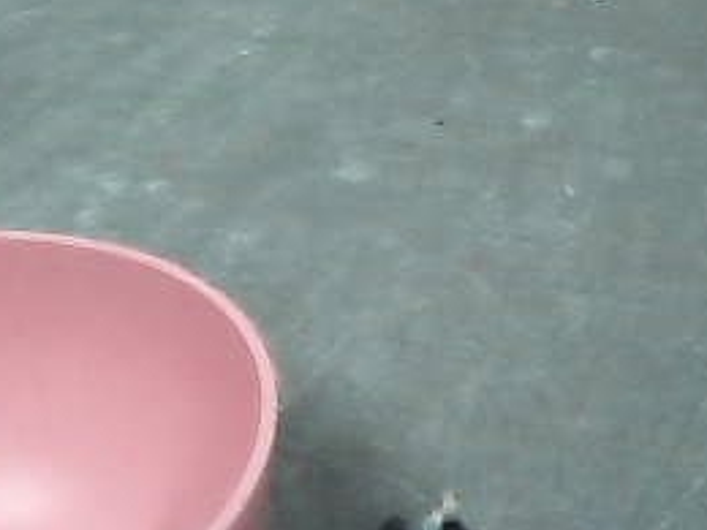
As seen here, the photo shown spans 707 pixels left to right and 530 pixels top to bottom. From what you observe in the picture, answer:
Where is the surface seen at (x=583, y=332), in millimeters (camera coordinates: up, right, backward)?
(-21, 72, -379)

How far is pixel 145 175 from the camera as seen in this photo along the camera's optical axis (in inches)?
18.94

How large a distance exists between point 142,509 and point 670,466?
0.456 ft

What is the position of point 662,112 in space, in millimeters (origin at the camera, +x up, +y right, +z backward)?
(65, 131, -516)

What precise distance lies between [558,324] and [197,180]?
164mm

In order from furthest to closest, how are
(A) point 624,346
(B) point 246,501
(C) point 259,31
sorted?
(C) point 259,31
(A) point 624,346
(B) point 246,501

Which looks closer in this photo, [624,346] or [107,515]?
[107,515]

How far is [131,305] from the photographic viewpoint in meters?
0.29

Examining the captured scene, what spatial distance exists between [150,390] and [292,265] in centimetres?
13.7

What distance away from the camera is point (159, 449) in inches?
11.25

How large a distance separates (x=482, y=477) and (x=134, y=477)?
0.09m

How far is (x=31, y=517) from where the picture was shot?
0.30 metres

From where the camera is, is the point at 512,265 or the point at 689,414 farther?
the point at 512,265

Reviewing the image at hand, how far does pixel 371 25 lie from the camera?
61.5 centimetres

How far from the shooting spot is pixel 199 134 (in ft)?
1.67

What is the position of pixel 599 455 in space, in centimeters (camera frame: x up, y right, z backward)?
(-5.2, 6.7, -32.8)

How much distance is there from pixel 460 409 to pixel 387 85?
0.23m

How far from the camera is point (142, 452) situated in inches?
11.39

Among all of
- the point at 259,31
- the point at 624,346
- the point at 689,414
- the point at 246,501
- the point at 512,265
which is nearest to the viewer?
the point at 246,501

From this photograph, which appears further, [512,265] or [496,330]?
[512,265]

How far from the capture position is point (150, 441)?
288mm

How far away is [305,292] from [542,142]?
0.14 meters

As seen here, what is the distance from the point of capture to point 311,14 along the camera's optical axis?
2.061 feet
